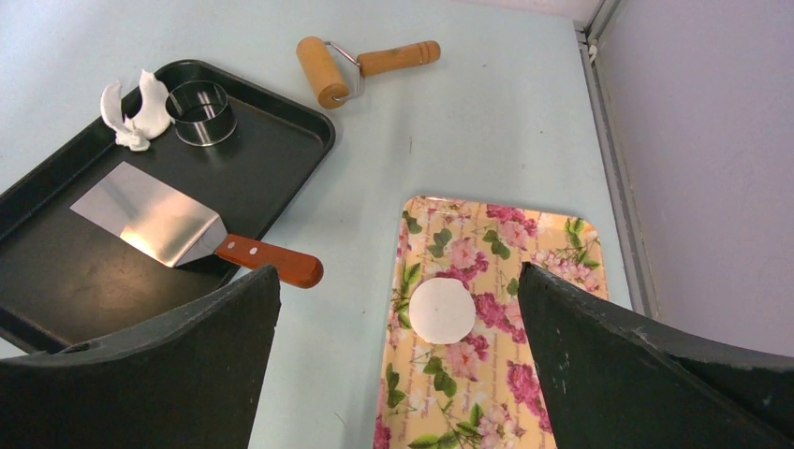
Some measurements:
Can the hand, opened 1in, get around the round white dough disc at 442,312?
no

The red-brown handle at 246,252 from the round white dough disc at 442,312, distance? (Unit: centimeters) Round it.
about 19cm

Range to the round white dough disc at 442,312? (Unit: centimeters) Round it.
about 38cm

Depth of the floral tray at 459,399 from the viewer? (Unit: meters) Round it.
about 0.35m

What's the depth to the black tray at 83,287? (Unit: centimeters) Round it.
about 37cm

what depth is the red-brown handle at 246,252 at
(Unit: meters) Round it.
about 0.34m

